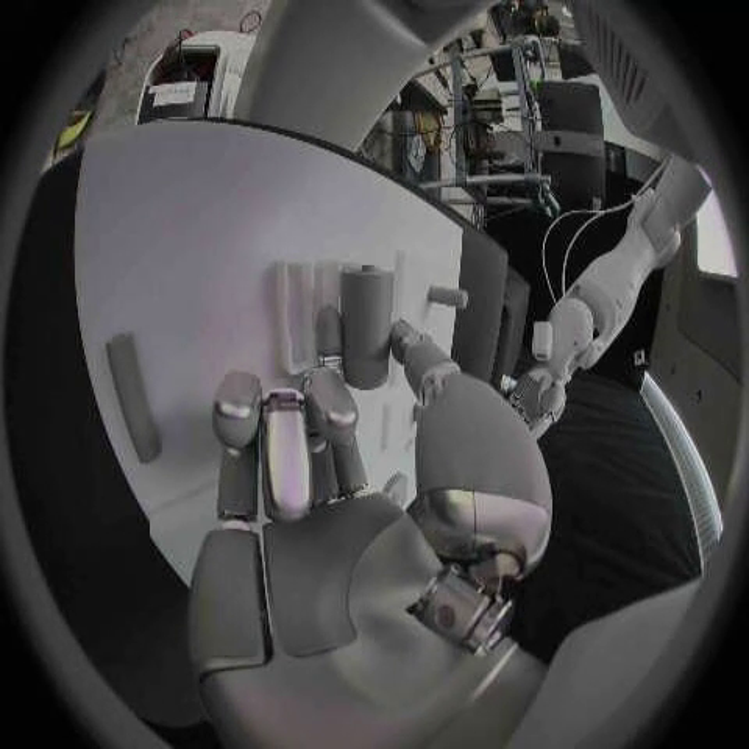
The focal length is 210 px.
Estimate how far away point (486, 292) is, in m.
0.422
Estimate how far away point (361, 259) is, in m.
0.155
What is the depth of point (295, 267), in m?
0.115
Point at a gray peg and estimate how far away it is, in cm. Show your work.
Position in the image: (365, 323)
Edges: (342, 327), (390, 327)
Span in pixels = 390 - 342 = 48 px
True span: about 2.8 cm
Depth = focal length * true span / span in pixels = 210 * 2.8 / 48 = 12.2 cm
